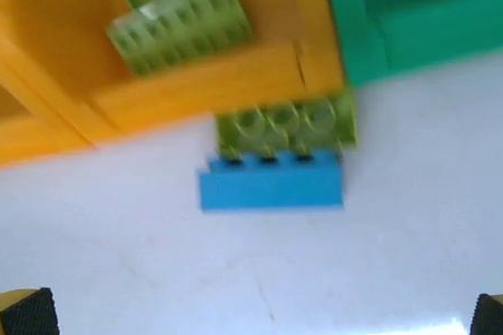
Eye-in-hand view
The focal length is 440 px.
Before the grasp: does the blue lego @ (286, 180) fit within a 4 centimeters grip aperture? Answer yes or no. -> Yes
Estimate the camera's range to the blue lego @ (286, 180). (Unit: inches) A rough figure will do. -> 7 inches
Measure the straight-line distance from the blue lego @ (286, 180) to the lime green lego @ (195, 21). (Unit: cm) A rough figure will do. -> 8 centimeters
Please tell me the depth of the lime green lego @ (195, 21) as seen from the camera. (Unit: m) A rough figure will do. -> 0.20 meters
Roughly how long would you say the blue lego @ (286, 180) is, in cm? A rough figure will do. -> 6 centimeters
